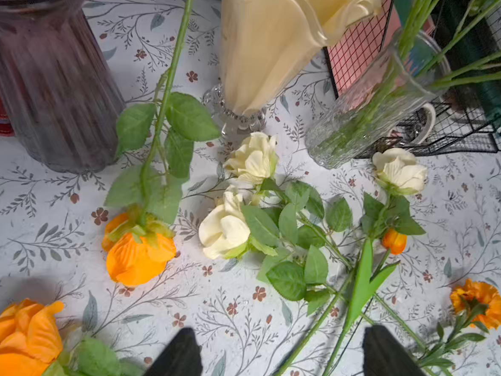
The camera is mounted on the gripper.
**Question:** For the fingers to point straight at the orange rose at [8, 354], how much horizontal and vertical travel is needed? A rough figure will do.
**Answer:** left by 201 millimeters, down by 118 millimeters

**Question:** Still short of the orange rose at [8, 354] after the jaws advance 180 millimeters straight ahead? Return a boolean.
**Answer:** false

